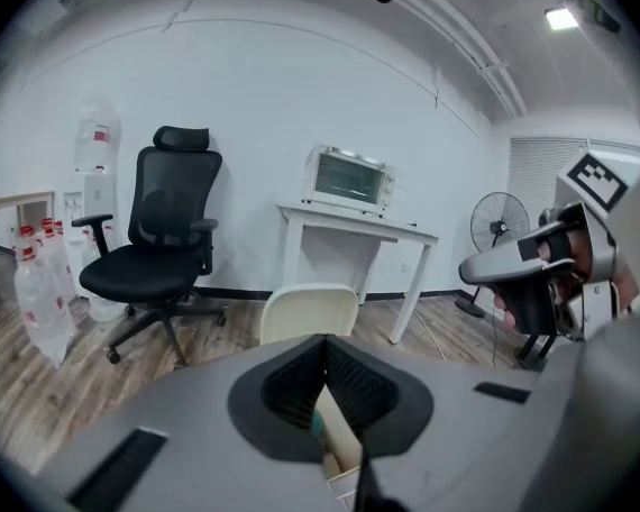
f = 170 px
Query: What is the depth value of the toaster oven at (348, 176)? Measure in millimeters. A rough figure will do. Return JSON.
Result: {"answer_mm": 698}
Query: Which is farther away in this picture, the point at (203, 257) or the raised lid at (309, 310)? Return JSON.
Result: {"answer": "point at (203, 257)"}
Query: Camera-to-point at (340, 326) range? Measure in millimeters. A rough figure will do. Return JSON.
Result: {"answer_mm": 346}
